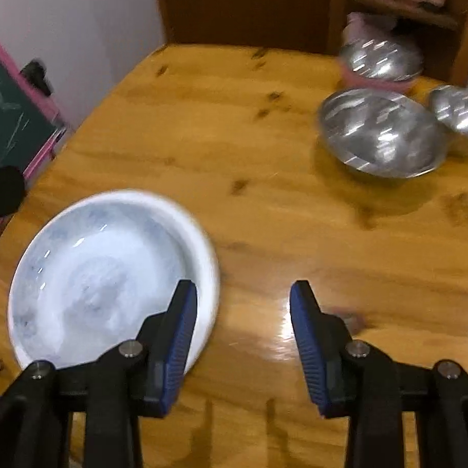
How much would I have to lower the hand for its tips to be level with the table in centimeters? The drop is 13.8 cm.
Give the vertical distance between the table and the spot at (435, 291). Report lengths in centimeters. It's 0.0 cm up.
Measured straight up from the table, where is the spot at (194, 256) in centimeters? Its height is 1.9 cm.
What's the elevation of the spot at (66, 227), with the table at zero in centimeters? It's 2.8 cm up.
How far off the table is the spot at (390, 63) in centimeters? Its height is 5.4 cm.
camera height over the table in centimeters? It's 26.4 cm up.
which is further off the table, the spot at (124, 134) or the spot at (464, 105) It's the spot at (464, 105).
